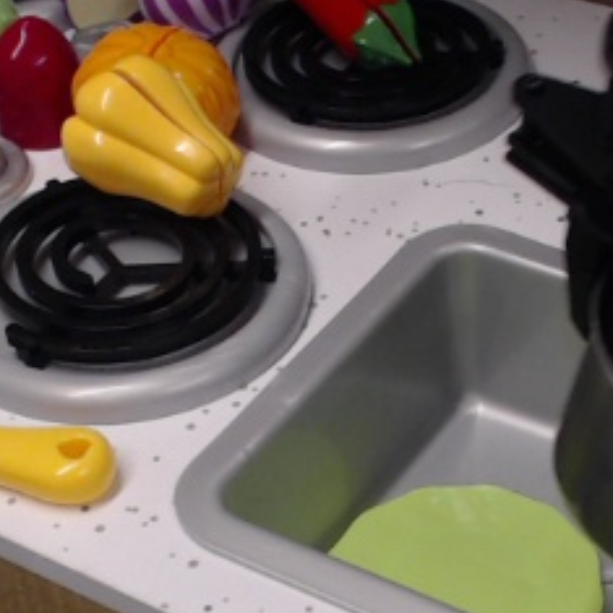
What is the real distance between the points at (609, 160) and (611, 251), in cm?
3.9
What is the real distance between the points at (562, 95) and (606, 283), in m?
0.058
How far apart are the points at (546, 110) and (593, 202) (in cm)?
2.8
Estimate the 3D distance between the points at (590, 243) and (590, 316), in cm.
3.4
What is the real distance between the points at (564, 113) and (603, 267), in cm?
4.7
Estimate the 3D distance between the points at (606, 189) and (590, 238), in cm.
1.4
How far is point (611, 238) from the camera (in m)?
0.446
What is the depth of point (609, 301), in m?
0.481
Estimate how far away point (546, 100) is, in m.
0.443
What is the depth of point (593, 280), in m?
0.461
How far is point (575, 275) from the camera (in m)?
0.464
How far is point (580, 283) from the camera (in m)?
0.465
